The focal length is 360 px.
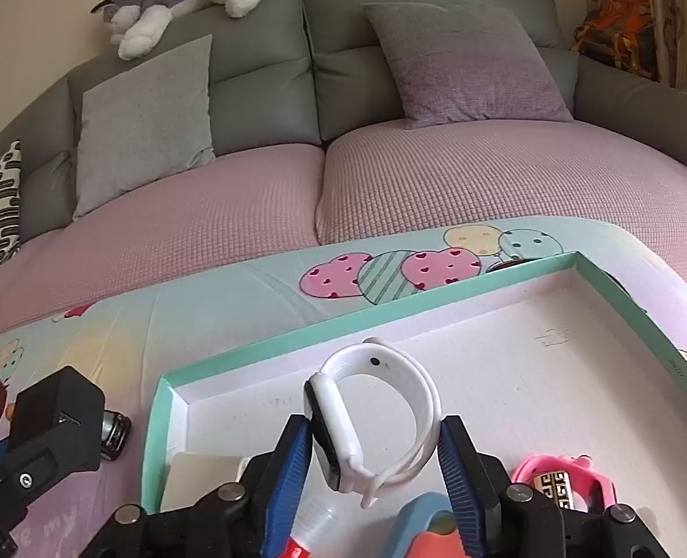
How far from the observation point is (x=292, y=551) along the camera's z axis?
11.5 cm

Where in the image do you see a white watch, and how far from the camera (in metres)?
(373, 420), 0.177 metres

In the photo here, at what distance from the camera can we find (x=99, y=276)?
42.9cm

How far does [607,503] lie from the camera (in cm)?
8.9

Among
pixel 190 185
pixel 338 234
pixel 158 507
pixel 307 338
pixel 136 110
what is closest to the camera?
pixel 158 507

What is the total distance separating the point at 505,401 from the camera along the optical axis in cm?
16.7

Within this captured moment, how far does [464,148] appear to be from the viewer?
51.5 centimetres

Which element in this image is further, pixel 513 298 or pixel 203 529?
pixel 513 298

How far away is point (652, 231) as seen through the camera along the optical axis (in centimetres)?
36.2

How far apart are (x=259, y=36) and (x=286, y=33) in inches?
2.94

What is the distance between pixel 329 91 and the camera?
2.652ft

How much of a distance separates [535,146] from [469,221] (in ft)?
0.87

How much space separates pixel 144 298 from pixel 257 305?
0.15m

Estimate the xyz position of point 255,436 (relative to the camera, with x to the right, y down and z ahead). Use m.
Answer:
(-0.050, 0.086, 0.182)

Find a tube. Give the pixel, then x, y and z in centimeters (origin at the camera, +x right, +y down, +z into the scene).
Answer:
(306,537), at (-1.8, 10.5, 12.0)

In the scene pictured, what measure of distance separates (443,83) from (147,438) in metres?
0.75

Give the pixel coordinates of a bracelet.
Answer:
(550,464)

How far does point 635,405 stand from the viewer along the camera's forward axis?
14.1 cm

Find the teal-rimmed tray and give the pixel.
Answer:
(656,405)

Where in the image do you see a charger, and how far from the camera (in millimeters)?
(201, 479), 140 millimeters

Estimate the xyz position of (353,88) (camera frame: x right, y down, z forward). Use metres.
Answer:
(0.016, -0.460, 0.779)

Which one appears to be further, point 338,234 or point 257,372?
point 338,234
